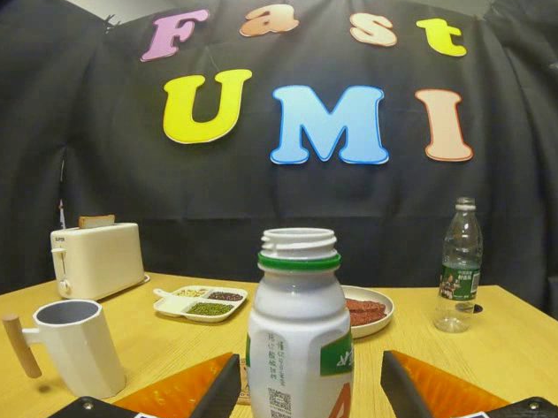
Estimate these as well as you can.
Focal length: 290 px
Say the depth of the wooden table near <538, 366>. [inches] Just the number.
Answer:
7.3
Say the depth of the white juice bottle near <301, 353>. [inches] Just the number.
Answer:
4.1
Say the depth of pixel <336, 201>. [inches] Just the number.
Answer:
31.7
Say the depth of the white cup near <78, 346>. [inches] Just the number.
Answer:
7.5
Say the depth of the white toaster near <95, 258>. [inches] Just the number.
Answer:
21.6
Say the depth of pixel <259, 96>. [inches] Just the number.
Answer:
34.6
